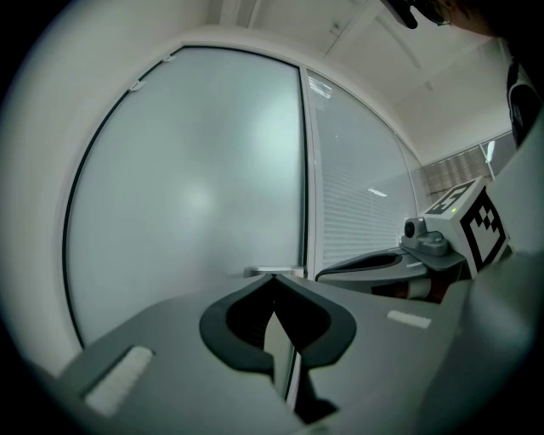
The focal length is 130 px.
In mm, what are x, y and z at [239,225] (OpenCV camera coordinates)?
(-91, 28, 347)

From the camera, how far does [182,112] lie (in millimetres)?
329

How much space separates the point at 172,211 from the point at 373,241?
78.0 cm

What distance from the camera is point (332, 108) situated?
1.832 feet

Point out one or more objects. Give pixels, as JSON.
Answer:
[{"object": "handle", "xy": [254, 273]}]

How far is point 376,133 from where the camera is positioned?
2.315ft

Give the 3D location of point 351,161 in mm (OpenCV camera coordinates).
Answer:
(371, -256, 519)

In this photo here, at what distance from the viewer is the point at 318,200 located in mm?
409

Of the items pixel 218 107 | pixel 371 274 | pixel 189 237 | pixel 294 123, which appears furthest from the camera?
pixel 294 123

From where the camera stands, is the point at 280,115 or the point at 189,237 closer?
the point at 189,237

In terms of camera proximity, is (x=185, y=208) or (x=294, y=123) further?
(x=294, y=123)

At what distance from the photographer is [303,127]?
468 mm

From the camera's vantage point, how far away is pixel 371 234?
0.50 metres

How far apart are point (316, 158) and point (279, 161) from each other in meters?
0.14

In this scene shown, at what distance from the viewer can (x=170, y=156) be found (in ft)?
1.01

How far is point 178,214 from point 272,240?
0.897ft

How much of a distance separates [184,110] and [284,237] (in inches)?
22.48

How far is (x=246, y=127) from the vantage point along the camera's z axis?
395 mm
